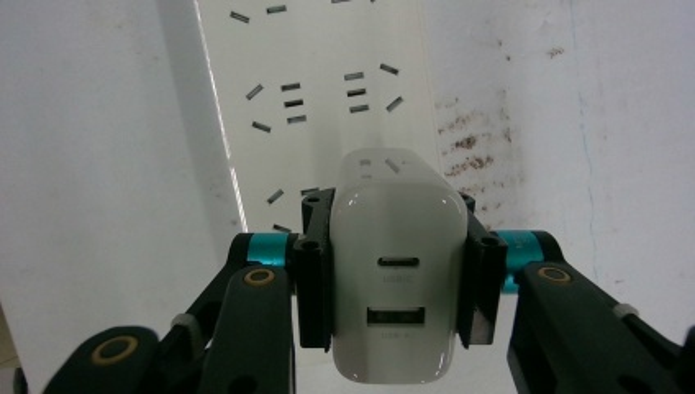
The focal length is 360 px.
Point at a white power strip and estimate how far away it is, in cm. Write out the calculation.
Position in the image: (320, 61)
Endpoints: (222, 119), (430, 92)
Span in the image = sqrt((430 - 222)**2 + (119 - 92)**2) = 210 px
Physical span ~ 8.3 cm
Depth = focal length * physical span / span in the image = 360 * 8.3 / 210 = 14.2 cm
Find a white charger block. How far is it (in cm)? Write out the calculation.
Position in the image: (399, 215)
Endpoints: (335, 266), (459, 266)
Span in the image = 459 - 335 = 124 px
Physical span ~ 2.8 cm
Depth = focal length * physical span / span in the image = 360 * 2.8 / 124 = 8.1 cm
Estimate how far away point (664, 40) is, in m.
0.172
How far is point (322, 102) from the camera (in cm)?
14.1
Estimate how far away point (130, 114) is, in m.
0.166
